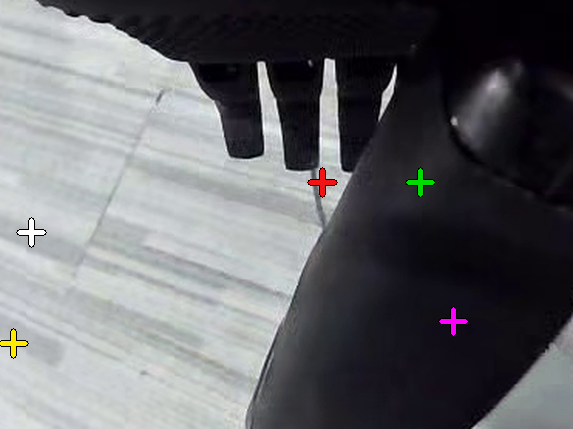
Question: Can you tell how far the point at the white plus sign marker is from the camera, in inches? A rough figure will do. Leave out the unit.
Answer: 29

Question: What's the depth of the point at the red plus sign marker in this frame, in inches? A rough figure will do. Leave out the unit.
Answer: 26

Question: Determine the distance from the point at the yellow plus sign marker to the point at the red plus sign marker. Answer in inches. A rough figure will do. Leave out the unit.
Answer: 19

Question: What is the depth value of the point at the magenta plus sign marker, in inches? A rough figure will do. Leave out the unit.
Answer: 3

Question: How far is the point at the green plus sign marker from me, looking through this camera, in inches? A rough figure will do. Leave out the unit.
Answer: 2

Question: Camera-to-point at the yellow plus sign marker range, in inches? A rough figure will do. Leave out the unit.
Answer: 29

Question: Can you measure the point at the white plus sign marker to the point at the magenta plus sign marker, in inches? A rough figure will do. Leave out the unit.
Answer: 31

